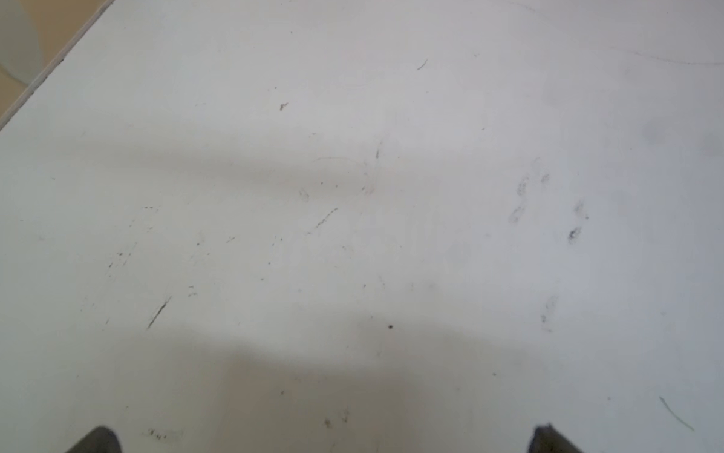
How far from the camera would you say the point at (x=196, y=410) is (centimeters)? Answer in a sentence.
The depth of the point at (x=196, y=410) is 14.6 cm.

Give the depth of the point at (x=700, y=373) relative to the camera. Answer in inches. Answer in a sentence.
In this image, the depth of the point at (x=700, y=373) is roughly 6.2 in.

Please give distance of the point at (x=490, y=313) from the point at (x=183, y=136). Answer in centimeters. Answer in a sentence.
The real-world distance between the point at (x=490, y=313) and the point at (x=183, y=136) is approximately 18.0 cm.

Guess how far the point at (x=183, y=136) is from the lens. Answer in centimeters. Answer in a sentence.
In camera coordinates, the point at (x=183, y=136) has a depth of 22.0 cm.

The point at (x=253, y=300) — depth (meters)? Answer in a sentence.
The z-distance from the camera to the point at (x=253, y=300) is 0.169 m.

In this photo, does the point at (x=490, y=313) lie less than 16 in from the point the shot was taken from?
Yes.

